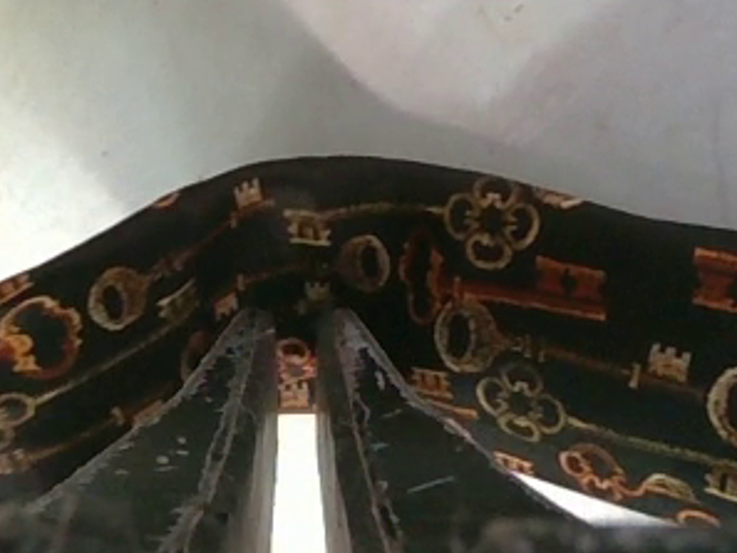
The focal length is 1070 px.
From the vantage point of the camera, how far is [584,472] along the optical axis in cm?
13.6

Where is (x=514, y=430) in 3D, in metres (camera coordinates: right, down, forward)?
(0.018, 0.019, 0.139)

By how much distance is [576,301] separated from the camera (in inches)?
5.16

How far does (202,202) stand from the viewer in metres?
0.140

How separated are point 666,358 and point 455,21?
4.9cm

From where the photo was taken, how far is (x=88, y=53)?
16.9 centimetres

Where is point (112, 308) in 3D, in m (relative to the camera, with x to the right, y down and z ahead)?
(-0.032, 0.004, 0.132)

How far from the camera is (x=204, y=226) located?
13.9 cm

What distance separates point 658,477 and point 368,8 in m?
0.070

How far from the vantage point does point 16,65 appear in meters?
0.178

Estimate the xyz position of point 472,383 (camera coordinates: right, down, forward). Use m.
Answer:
(0.013, 0.013, 0.139)

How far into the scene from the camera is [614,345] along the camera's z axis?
5.09 inches

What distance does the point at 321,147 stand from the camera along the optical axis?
153 mm

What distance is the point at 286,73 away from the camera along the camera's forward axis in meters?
0.152

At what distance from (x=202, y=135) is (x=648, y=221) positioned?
7.0 centimetres

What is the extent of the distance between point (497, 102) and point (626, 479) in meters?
0.049

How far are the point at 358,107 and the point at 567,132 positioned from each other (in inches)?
1.18

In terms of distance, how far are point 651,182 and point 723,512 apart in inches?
1.55
